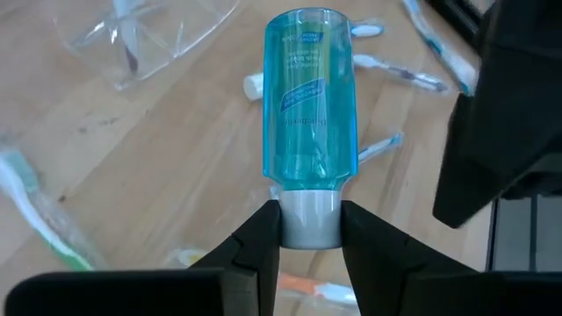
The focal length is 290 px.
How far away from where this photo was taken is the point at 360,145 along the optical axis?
31.8cm

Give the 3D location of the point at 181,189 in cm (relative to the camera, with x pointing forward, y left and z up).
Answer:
(22.1, 7.9, -2.2)

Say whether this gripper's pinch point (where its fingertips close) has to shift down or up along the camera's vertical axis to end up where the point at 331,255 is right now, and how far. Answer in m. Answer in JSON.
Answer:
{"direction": "down", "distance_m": 0.069}

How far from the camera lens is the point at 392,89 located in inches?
14.59

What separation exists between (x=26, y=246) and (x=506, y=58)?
25.3 centimetres

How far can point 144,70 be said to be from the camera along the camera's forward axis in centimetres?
23.4

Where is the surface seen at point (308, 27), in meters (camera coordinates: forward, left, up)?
(0.100, -0.009, 0.047)

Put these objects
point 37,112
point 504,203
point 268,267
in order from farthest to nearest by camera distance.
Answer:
point 504,203 → point 37,112 → point 268,267

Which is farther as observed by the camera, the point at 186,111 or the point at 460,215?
the point at 186,111

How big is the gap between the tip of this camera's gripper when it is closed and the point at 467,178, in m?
0.068

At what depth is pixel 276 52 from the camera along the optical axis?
103mm

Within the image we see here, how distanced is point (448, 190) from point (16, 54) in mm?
280

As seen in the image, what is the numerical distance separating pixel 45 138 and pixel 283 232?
0.191 m

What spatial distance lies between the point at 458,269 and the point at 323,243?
0.042 meters

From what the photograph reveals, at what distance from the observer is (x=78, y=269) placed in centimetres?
17.3

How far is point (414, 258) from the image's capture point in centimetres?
6.3

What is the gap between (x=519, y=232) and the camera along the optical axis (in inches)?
15.91

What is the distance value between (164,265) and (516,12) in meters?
0.226

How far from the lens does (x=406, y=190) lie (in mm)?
331

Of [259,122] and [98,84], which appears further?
[259,122]

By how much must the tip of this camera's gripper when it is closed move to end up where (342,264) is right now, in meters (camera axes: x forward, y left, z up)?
(0.157, -0.046, -0.078)

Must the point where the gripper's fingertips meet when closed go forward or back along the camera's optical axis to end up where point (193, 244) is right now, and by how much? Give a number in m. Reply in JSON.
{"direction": "forward", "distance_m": 0.104}

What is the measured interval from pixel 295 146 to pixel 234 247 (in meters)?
0.041

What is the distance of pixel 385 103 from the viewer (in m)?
0.357

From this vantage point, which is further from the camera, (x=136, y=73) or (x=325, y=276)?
(x=325, y=276)

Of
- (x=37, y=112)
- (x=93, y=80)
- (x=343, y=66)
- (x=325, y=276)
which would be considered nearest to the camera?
(x=343, y=66)

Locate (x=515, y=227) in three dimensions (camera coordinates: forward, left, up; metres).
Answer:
(0.403, -0.332, -0.096)
